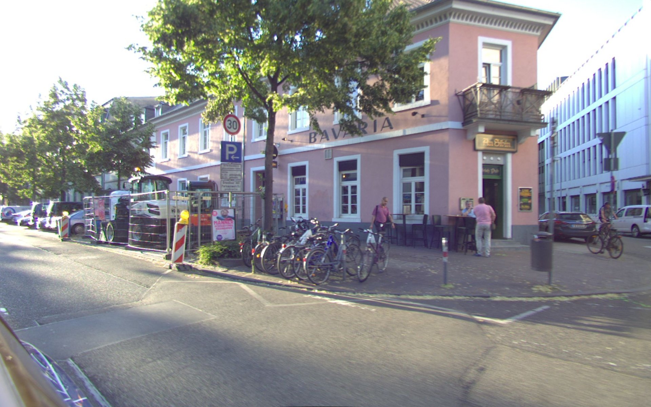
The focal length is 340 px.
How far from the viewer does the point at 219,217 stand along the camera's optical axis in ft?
31.0

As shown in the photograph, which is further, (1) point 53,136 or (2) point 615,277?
(1) point 53,136

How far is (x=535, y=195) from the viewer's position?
1261 cm

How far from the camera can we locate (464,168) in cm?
1184

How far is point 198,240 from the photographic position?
1118cm

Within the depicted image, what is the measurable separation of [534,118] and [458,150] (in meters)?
2.86

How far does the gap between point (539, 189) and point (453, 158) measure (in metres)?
3.84

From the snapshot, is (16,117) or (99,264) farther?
(16,117)

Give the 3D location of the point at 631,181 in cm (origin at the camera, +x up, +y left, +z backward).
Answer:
(158, -2482, -2698)

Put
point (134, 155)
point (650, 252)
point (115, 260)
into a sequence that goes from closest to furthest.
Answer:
point (115, 260) → point (650, 252) → point (134, 155)

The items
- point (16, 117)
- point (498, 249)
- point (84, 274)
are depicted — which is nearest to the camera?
point (84, 274)

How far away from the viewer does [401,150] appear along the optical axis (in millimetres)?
12932

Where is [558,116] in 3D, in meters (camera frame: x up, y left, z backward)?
(1.56, -4.47, -6.34)

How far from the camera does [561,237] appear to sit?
15799 millimetres

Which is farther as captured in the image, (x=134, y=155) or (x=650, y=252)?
(x=134, y=155)

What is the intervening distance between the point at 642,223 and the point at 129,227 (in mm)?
25636

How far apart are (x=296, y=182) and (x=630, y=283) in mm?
13094

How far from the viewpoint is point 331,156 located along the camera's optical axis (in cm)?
1517

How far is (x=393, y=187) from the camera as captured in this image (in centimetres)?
1309

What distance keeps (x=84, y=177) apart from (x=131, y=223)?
19297 mm

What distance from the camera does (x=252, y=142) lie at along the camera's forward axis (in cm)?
1900

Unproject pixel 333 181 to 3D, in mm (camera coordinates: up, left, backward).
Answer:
(913, -568, -15117)

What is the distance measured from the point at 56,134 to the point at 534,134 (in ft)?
116
